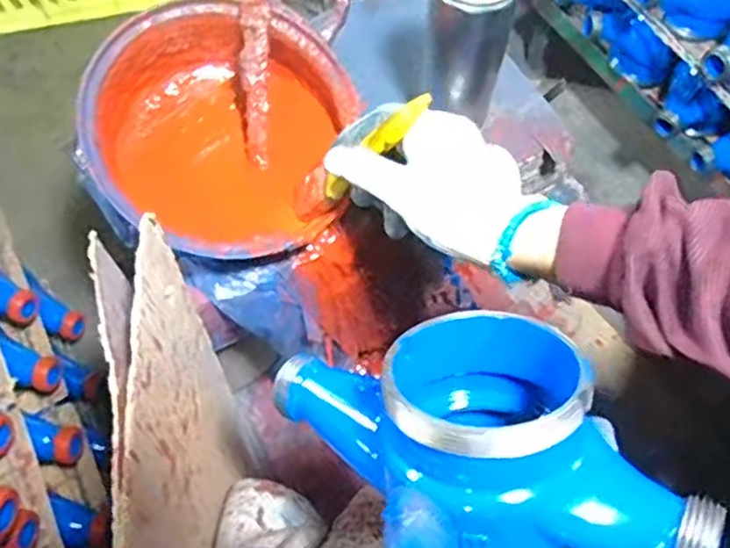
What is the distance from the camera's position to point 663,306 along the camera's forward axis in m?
0.332

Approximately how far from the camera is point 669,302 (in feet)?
1.082

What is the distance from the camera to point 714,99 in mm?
711

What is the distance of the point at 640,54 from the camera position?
2.539ft

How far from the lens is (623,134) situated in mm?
941

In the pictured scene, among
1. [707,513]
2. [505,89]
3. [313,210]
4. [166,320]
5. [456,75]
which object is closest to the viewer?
[707,513]

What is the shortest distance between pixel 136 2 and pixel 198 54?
0.614 m

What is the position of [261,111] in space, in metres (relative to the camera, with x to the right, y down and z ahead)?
(-0.081, -0.127, 0.526)

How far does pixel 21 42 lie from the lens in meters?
1.108

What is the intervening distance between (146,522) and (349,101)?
1.145 ft

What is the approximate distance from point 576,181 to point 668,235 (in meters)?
0.579

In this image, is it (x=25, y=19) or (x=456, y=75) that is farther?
(x=25, y=19)

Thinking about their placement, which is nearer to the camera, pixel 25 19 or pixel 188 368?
pixel 188 368

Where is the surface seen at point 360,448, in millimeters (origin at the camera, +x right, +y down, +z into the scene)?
(-2, 77, 298)

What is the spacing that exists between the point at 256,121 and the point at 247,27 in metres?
0.070

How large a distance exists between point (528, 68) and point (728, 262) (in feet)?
2.550

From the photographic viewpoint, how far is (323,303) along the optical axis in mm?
581

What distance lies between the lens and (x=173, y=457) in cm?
34.1

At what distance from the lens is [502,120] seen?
1.977ft

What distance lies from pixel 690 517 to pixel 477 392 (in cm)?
9.6

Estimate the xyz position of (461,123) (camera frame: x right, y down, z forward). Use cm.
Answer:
(6.1, -9.6, 42.8)

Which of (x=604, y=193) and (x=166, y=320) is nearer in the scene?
(x=166, y=320)

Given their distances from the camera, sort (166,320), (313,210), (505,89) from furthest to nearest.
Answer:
(505,89)
(313,210)
(166,320)
